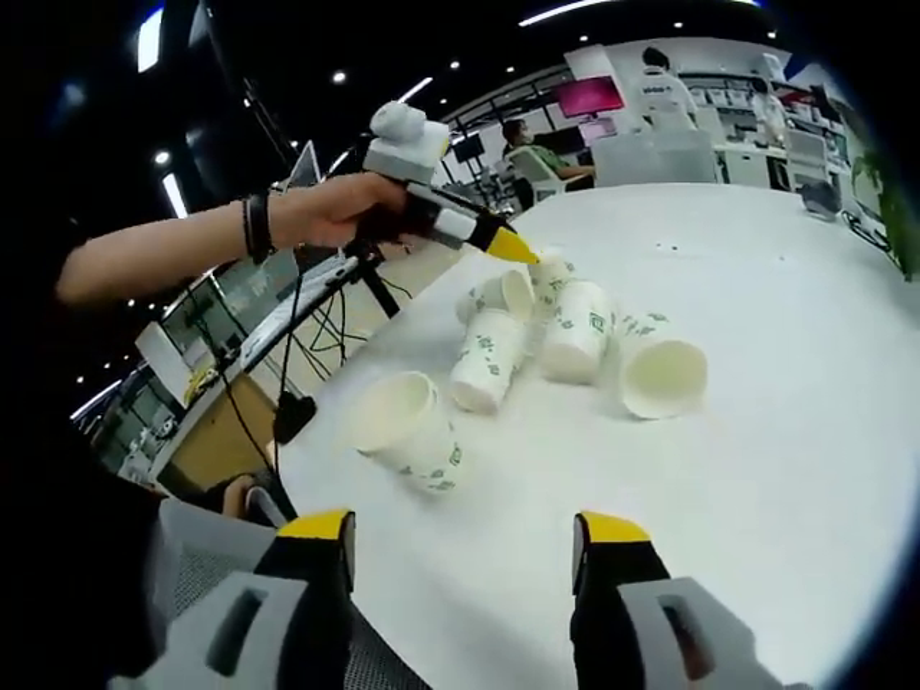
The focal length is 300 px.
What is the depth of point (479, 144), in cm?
316.4
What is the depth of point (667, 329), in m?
0.179
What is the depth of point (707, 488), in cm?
14.0
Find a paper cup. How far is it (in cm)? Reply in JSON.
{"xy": [426, 456], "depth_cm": 19.9}
